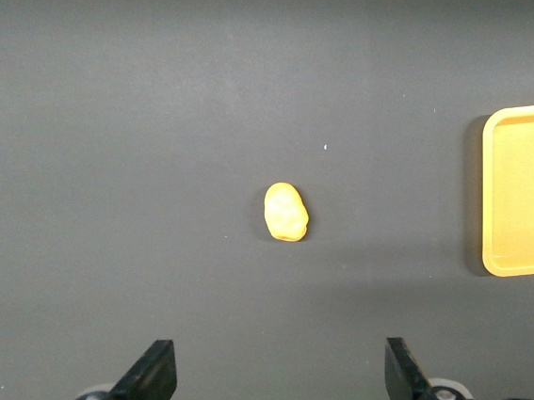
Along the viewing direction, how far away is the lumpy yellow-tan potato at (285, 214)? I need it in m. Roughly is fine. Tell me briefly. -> I'd estimate 0.56 m.
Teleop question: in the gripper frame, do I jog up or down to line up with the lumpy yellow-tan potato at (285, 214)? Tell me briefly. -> You'd move up.
